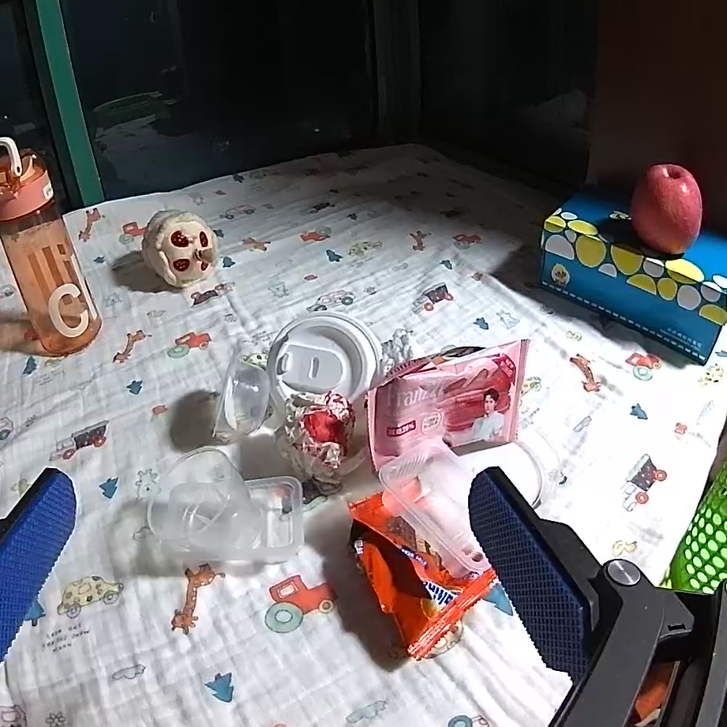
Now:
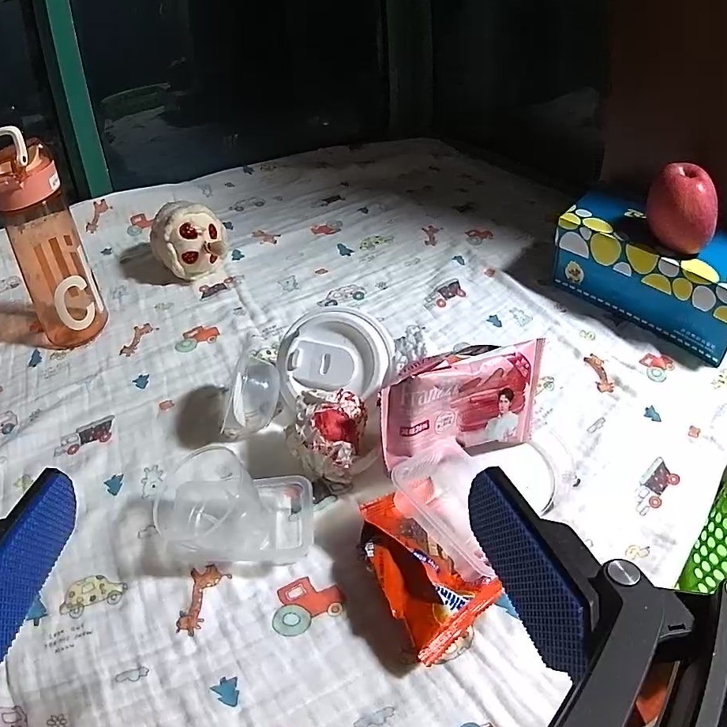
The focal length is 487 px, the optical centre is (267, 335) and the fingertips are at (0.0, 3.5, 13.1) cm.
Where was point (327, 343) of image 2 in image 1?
[315, 347]
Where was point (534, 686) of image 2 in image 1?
[524, 679]
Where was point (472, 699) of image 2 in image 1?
[462, 692]
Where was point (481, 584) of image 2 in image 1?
[468, 579]
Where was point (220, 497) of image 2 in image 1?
[212, 498]
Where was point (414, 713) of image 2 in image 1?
[405, 706]
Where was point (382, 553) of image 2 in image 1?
[371, 550]
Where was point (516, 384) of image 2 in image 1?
[501, 384]
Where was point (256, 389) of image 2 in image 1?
[247, 393]
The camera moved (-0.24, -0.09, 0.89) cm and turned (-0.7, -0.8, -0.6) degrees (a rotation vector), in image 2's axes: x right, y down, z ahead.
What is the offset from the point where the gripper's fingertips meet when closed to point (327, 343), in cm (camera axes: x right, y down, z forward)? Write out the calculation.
In image 1: (315, 347)
Lens distortion: small
Without the rotation = (315, 347) rotated by (0.7, 0.8, 0.6) degrees = (322, 342)
Shift in x = 322 - 327 = -5 px, too small to triangulate
Depth by eye ≈ 36.3 cm
Right of the camera = (x - centre x) · depth / focal length = (327 - 267) · 36.3 / 487 = 4.5 cm
Down from the camera = (y - centre y) · depth / focal length = (343 - 335) · 36.3 / 487 = 0.6 cm
From the fingertips = (right, down, depth) - fingertips = (4.5, 0.6, 36.3) - (0.0, 3.5, 13.1) = (4.5, -2.9, 23.2) cm
Between the fingers? no
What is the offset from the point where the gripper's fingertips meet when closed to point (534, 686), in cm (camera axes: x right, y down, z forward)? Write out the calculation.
In image 1: (524, 679)
Lens distortion: too large to triangulate
Depth by eye ≈ 18.5 cm
Right of the camera ≈ 14.8 cm
Down from the camera ≈ 19.3 cm
From the fingertips = (right, down, depth) - fingertips = (14.8, 19.3, 18.5) - (0.0, 3.5, 13.1) = (14.8, 15.8, 5.4) cm
Between the fingers? no
